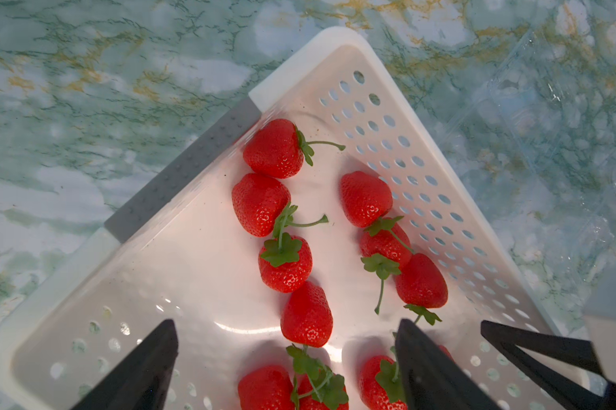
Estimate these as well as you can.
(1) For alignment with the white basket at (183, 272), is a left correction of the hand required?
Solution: yes
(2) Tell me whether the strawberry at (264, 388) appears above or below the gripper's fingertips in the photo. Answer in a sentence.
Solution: The strawberry at (264, 388) appears below the gripper's fingertips in the photo.
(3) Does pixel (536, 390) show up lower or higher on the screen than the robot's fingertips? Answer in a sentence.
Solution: Pixel (536, 390) is lower in the picture.
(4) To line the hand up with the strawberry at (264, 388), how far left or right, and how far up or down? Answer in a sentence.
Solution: Aligning the claw with the strawberry at (264, 388) in the gripper's own frame takes 1.2 centimeters to the left and 13.0 centimeters down.
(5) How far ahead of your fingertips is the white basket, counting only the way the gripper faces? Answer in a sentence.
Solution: Ignoring sideways offset, the white basket is ahead of the fingertips along the tool axis by 8.7 centimeters.
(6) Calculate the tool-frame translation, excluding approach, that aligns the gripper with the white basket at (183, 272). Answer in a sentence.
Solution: To line the gripper up with the white basket at (183, 272) in its own frame, it should move 7.3 centimeters to the left and 5.7 centimeters down.
